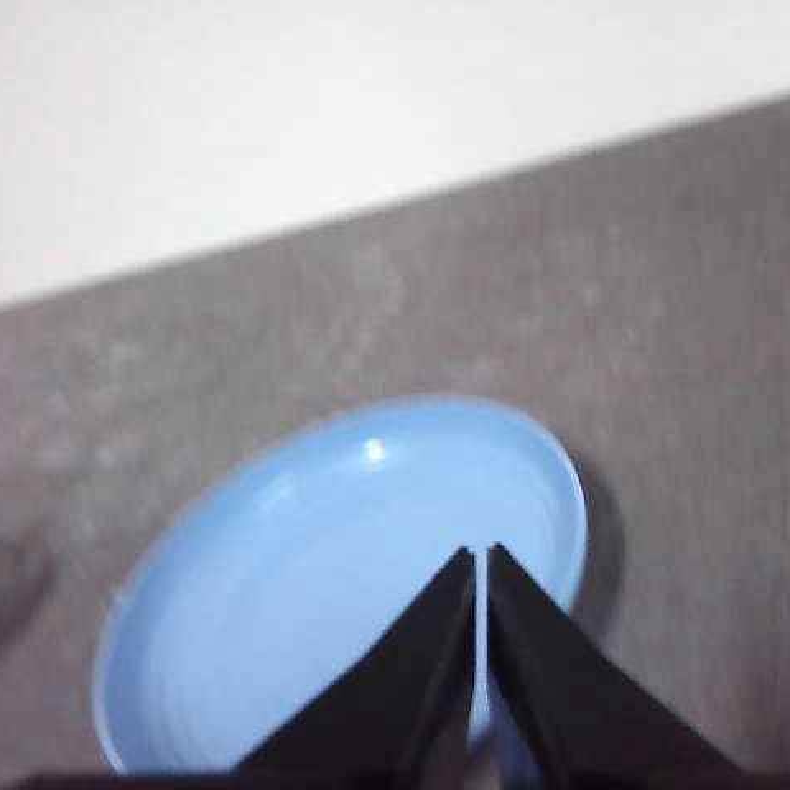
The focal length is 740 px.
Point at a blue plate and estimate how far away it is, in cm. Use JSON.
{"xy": [283, 575], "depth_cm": 33.4}
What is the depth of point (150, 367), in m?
0.584
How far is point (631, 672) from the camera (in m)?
0.243
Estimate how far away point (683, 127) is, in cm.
66.0
